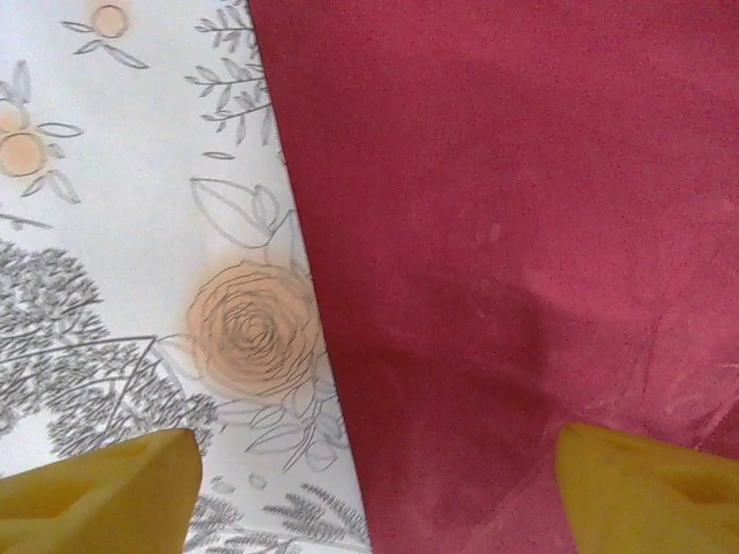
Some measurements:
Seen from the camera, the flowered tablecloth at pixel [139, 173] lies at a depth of 12 cm.
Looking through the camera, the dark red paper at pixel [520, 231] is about 13 cm away.
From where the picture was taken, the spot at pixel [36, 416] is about 13 cm away.
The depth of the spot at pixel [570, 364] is 13 cm.
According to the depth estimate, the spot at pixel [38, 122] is 12 cm from the camera.
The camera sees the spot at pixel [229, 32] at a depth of 12 cm.
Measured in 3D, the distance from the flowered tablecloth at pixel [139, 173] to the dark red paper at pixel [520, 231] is 11 cm.
